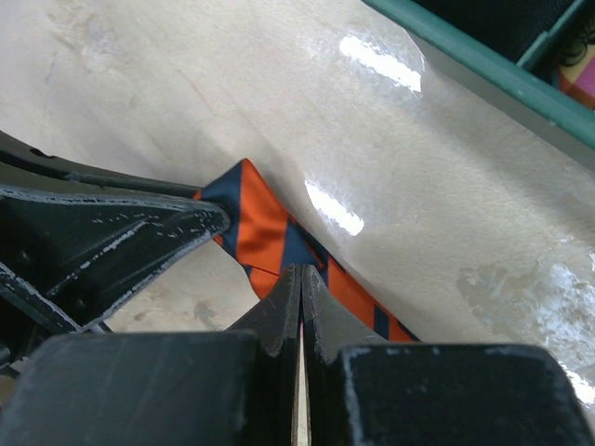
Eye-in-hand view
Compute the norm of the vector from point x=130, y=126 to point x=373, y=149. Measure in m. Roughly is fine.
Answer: 0.16
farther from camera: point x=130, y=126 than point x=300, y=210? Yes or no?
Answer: yes
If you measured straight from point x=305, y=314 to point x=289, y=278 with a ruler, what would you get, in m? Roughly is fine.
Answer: 0.03
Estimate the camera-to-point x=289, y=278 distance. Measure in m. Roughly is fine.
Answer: 0.13
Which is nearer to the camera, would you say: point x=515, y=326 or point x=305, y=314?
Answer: point x=305, y=314
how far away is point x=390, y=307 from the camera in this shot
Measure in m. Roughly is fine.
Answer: 0.18
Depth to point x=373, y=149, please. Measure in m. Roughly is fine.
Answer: 0.17
